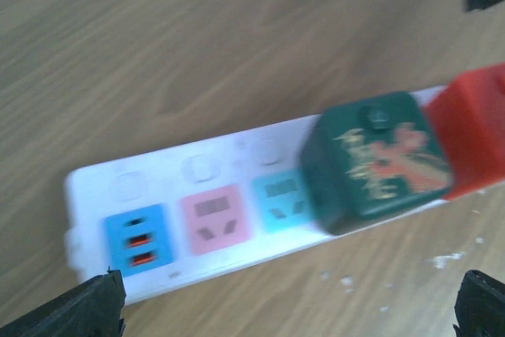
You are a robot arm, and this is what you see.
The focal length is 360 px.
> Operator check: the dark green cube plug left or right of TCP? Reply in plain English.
Right for the dark green cube plug.
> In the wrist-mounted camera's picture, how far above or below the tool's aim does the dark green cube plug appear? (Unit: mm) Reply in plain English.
Estimate: 4 millimetres up.
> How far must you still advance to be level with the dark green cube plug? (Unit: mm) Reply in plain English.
75 millimetres ahead.
